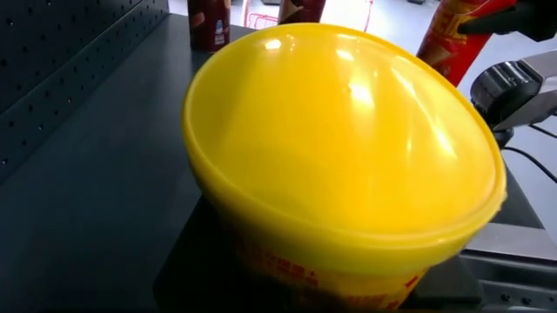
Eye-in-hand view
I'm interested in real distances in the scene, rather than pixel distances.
How distant is the spot at pixel 23,169 from the spot at pixel 80,147? Roughly is fine. Don't use digits.
five centimetres
Could you figure out which of the spot at pixel 525,233 and the spot at pixel 23,169 is farther away?
the spot at pixel 525,233
How far away from the viewer does the spot at pixel 95,57 sit? Roughly is fine. Don't use digits.
thirty-eight centimetres
